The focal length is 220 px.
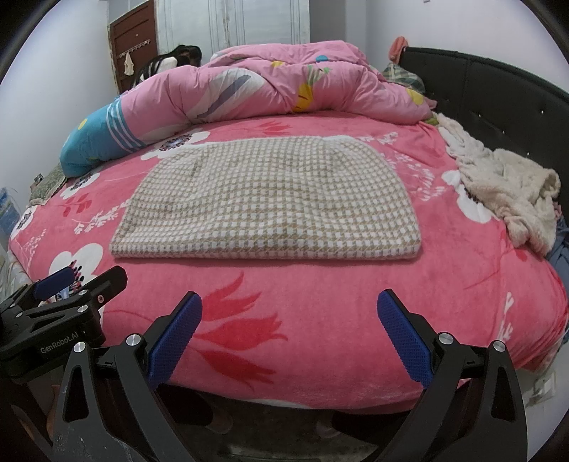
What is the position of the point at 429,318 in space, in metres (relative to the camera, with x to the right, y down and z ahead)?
(0.151, 0.093, 0.189)

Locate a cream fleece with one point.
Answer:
[509, 199]

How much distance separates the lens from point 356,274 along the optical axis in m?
0.24

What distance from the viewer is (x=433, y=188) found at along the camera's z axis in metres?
0.36

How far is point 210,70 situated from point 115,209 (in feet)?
1.88

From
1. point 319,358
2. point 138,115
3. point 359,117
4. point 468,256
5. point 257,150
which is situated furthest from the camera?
point 359,117

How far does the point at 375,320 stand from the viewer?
0.20 meters

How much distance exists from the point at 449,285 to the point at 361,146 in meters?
0.29

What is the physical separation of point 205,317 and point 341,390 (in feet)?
0.54

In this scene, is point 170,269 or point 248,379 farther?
point 170,269

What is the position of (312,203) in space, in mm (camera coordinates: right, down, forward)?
(28, -39, 287)

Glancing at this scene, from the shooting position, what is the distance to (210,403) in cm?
47.5

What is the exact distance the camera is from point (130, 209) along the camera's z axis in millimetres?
290

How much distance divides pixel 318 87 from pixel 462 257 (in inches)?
26.93

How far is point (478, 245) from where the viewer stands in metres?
0.25

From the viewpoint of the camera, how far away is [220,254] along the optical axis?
25.2 cm

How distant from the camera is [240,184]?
0.970ft

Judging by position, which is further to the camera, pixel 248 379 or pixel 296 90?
pixel 296 90

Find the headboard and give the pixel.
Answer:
[498,92]
